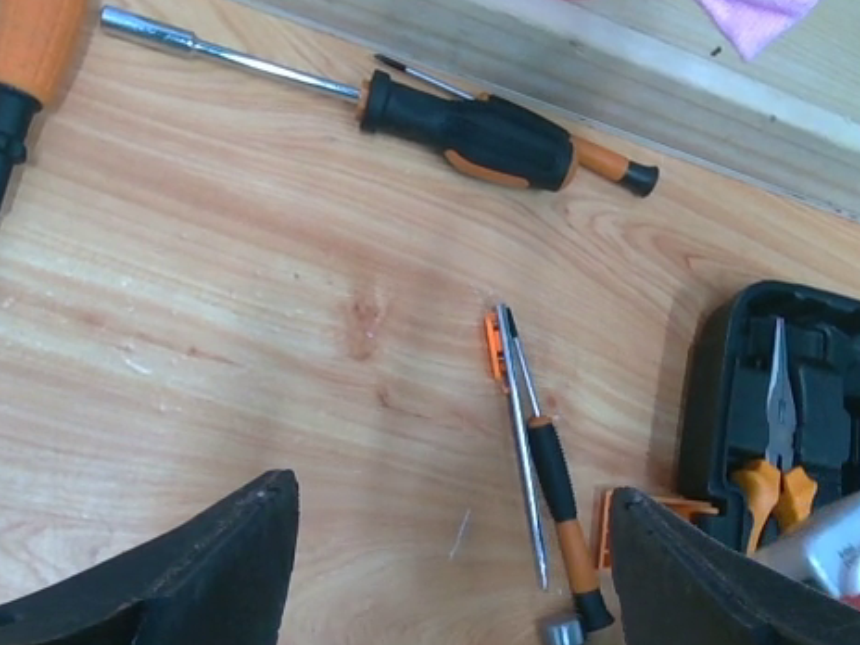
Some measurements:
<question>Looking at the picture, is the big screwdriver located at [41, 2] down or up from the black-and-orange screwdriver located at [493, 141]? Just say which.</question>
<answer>up</answer>
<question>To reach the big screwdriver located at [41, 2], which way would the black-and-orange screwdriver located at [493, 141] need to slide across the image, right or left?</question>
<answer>left</answer>
